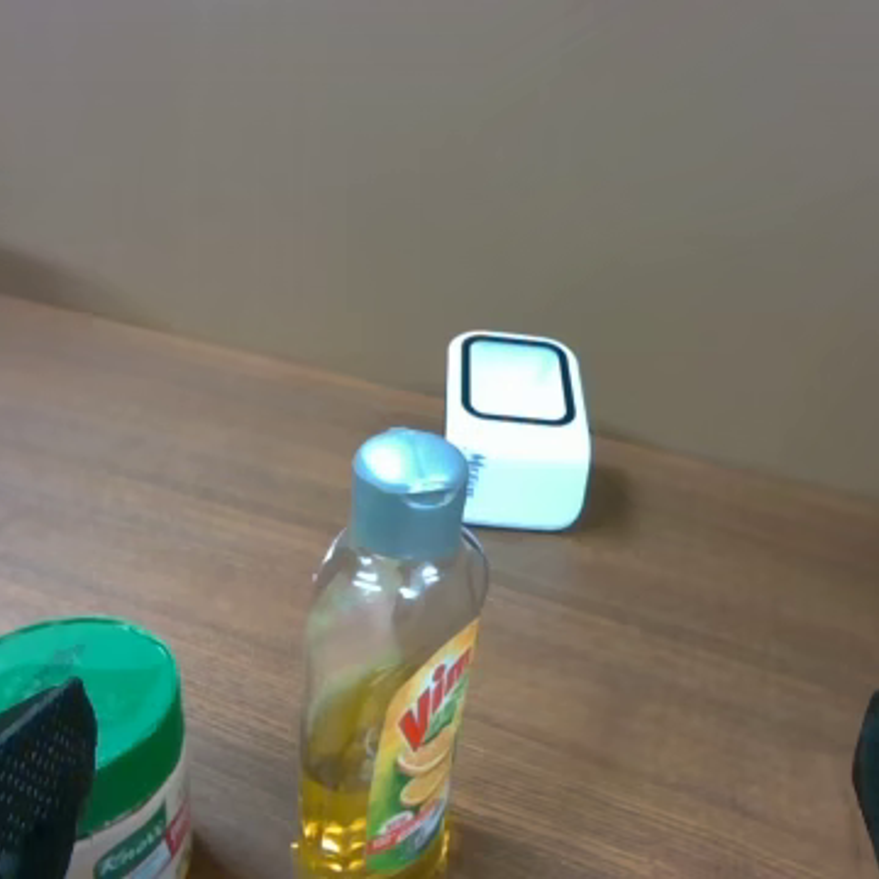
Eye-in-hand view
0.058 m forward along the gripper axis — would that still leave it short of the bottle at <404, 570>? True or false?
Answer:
True.
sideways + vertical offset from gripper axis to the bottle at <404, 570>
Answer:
Left 0.020 m and down 0.048 m.
